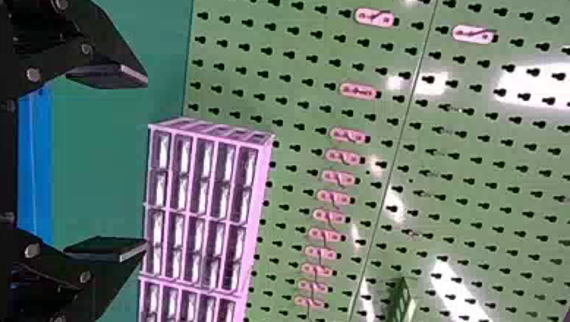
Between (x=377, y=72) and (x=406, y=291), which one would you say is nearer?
(x=377, y=72)

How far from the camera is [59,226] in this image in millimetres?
413

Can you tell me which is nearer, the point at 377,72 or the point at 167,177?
the point at 167,177

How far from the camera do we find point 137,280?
669 millimetres

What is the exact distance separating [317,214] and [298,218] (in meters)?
0.047

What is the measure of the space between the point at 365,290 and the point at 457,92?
0.517 metres

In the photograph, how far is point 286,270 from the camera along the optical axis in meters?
0.808

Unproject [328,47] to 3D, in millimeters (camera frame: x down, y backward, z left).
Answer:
(-241, -671, -93)

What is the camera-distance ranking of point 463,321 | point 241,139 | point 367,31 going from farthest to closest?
1. point 463,321
2. point 367,31
3. point 241,139

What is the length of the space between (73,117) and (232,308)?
47.8cm

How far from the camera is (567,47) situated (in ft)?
2.069

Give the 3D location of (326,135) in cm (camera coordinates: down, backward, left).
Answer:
(-5.8, -71.6, -9.2)

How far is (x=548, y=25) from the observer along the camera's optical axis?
0.620m

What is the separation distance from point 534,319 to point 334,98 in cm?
73.0

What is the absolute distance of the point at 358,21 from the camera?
2.131 feet

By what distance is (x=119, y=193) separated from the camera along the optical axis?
1.773ft

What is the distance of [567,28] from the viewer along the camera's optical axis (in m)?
0.619

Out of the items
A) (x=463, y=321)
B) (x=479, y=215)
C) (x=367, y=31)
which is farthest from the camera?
(x=463, y=321)

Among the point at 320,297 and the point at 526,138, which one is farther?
the point at 320,297

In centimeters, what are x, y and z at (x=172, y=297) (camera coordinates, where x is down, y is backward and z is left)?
(29.4, -67.3, 24.2)

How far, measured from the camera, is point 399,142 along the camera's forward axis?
70.4 centimetres

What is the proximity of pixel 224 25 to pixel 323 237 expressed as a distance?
0.539m

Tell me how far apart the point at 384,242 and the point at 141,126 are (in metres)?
0.595
